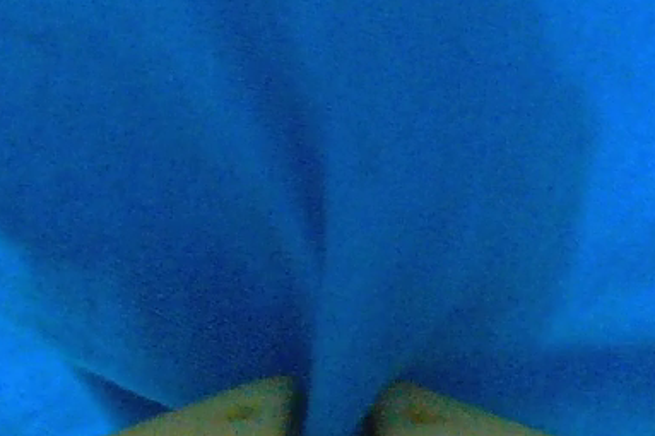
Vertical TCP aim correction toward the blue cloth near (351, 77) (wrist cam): Up.
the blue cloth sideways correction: Right 0.003 m.
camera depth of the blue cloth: 0.089 m.
